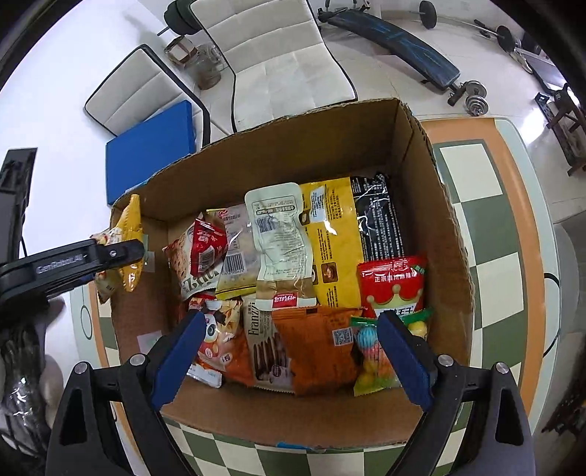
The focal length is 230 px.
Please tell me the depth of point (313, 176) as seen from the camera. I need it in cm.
approx. 23.8 centimeters
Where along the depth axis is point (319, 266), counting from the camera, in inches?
approx. 7.4 inches
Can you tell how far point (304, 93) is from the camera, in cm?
approx. 61.8 centimeters
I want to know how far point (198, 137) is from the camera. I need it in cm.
approx. 68.9 centimeters
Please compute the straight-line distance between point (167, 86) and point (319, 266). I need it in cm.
approx. 83.8 centimeters
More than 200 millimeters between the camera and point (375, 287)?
no
